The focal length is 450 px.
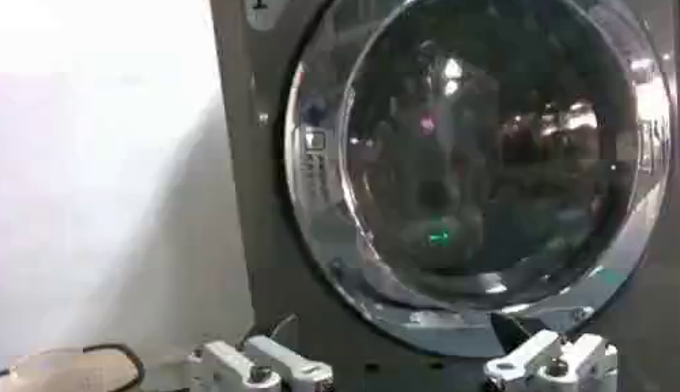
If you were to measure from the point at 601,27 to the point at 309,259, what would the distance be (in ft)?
1.589

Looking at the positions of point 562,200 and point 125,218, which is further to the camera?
point 125,218

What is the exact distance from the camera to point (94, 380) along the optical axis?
3.030ft

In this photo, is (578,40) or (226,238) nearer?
(578,40)

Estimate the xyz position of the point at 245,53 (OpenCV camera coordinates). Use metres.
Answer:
(-0.119, -0.181, 0.595)

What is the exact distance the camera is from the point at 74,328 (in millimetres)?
1227

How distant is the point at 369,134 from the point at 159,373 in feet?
3.286

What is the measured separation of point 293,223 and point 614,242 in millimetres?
440

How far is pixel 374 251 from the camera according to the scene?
57.5 centimetres

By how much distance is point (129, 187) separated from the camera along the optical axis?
1.235 m

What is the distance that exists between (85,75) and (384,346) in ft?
3.522

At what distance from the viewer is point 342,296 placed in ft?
1.863

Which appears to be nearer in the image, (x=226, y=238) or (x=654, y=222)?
(x=654, y=222)

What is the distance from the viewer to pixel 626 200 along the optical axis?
59.6cm

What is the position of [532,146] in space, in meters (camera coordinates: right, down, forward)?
(0.274, -0.071, 0.621)

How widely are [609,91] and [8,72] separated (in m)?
1.341

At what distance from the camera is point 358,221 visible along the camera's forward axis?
572mm

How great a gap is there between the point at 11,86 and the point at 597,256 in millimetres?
1366

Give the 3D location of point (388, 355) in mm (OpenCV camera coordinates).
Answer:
(65, 213, 584)

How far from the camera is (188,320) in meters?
1.260

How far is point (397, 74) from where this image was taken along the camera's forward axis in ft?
1.967
